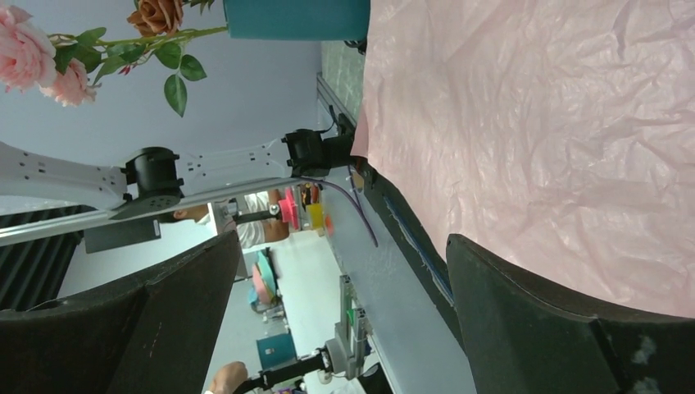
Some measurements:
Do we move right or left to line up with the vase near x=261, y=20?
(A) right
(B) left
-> B
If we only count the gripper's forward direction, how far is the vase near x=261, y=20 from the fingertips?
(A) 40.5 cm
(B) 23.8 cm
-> A
